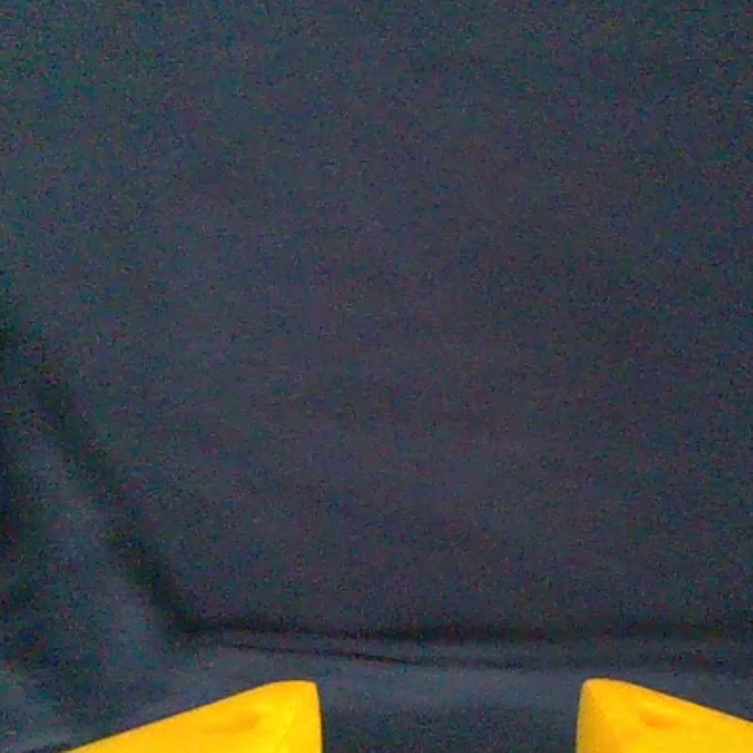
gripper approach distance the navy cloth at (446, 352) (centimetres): 9.9
